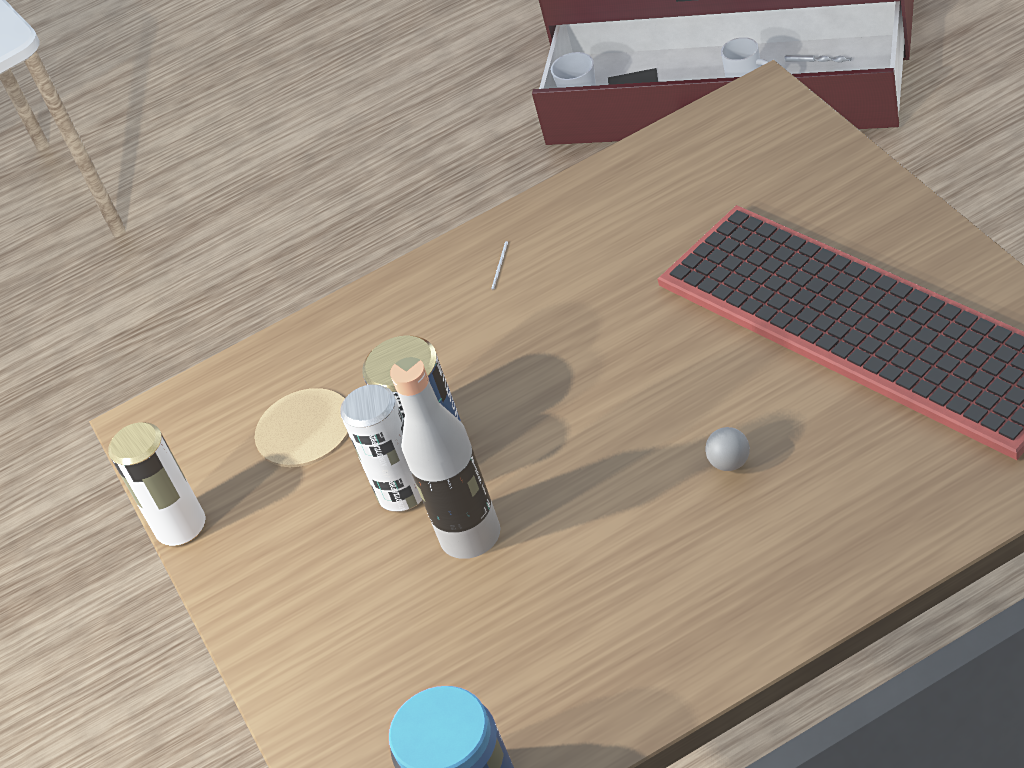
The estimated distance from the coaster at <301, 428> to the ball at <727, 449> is 0.5 m.
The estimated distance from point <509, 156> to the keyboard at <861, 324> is 1.7 m.
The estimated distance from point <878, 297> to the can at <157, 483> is 0.7 m.
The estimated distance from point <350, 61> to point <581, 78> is 0.6 m.
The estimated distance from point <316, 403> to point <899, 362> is 0.6 m.
